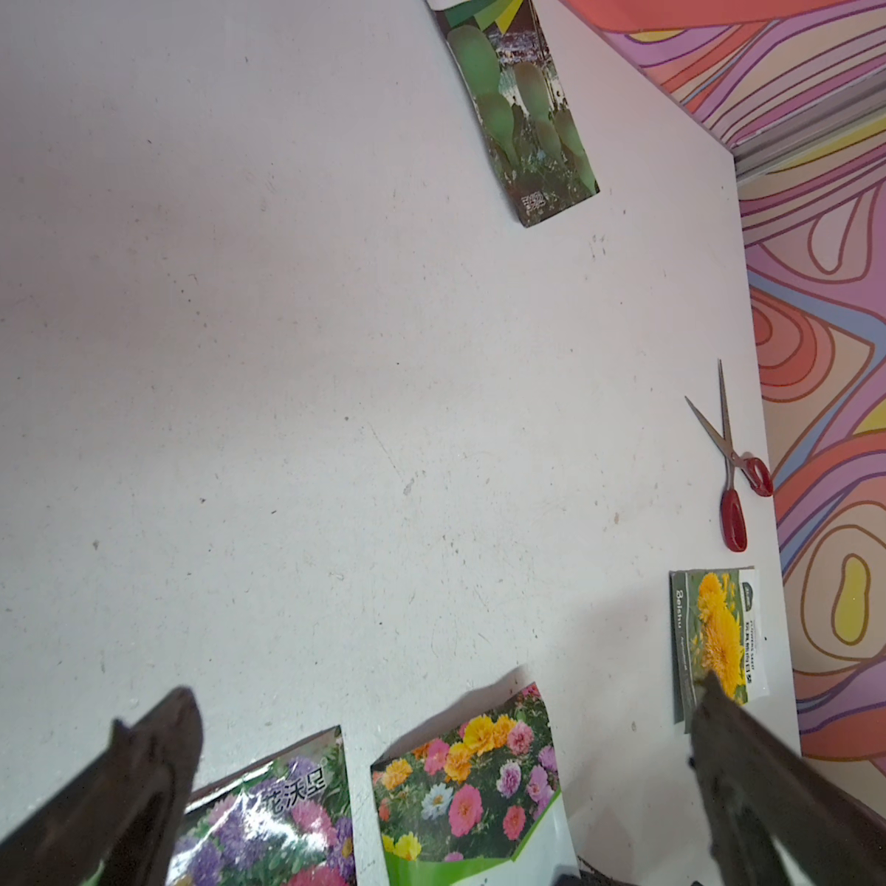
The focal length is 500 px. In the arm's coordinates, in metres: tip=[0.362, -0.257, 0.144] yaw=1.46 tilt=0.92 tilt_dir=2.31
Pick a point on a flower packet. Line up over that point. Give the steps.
Flower packet: pixel (266, 825)
Where the gripper would land: (224, 623)
Gap right in the picture: about 0.020 m
Gap up in the picture: about -0.073 m
Picture right, in the arm's axes = (cos(yaw), sin(yaw)) = (cos(1.46), sin(1.46)) = (0.111, 0.994)
Picture up, in the arm's axes = (-sin(yaw), cos(yaw)) = (-0.994, 0.111)
Move = gap right * picture right + gap up * picture up = 0.020 * (0.111, 0.994) + (-0.073) * (-0.994, 0.111) = (0.075, 0.012) m
Target = tip + move = (0.362, -0.257) + (0.075, 0.012) = (0.437, -0.245) m
Length of the move = sqrt(0.075^2 + 0.012^2) = 0.076 m
Lined up before moving (within 0.02 m)? 0.076 >= 0.02, so no
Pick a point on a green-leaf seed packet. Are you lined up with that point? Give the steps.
Green-leaf seed packet: pixel (492, 32)
Where the gripper would land: (224, 623)
Gap right in the picture: about 0.143 m
Gap up in the picture: about 0.333 m
Picture right, in the arm's axes = (cos(yaw), sin(yaw)) = (cos(1.46), sin(1.46)) = (0.111, 0.994)
Picture up, in the arm's axes = (-sin(yaw), cos(yaw)) = (-0.994, 0.111)
Move = gap right * picture right + gap up * picture up = 0.143 * (0.111, 0.994) + 0.333 * (-0.994, 0.111) = (-0.315, 0.179) m
Target = tip + move = (0.362, -0.257) + (-0.315, 0.179) = (0.047, -0.078) m
Length of the move = sqrt((-0.315)^2 + 0.179^2) = 0.362 m
Lined up (within 0.02 m)? 0.362 >= 0.02, so no
